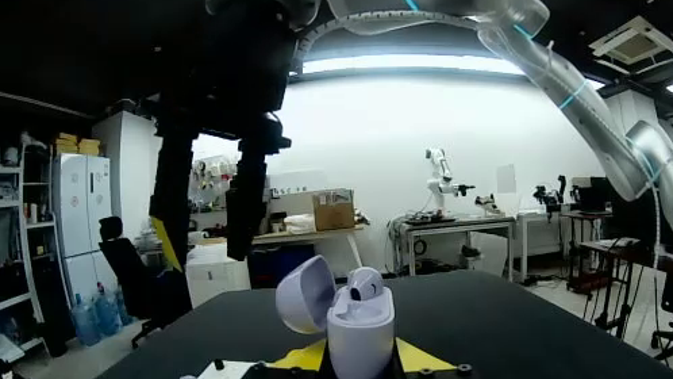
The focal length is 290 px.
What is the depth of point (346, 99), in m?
3.050
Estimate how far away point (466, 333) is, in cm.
36.2
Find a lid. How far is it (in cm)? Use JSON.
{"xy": [306, 291], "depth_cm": 10.4}
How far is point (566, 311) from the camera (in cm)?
35.6
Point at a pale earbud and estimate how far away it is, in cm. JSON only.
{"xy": [365, 284], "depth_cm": 11.2}
